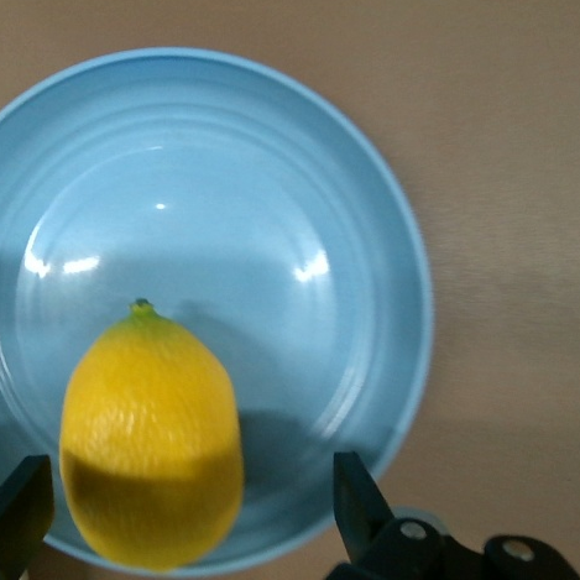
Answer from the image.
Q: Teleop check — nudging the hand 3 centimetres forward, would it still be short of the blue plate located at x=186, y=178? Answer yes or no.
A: yes
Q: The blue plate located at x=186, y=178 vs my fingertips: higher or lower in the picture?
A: In the picture, the blue plate located at x=186, y=178 appears higher than the fingertips.
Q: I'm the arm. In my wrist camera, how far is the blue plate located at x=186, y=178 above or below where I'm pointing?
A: Go 9.9 centimetres up.
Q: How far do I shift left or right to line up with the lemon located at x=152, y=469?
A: Probably 1.1 centimetres left.
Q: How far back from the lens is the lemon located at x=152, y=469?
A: The lemon located at x=152, y=469 sits about 14.3 centimetres away.
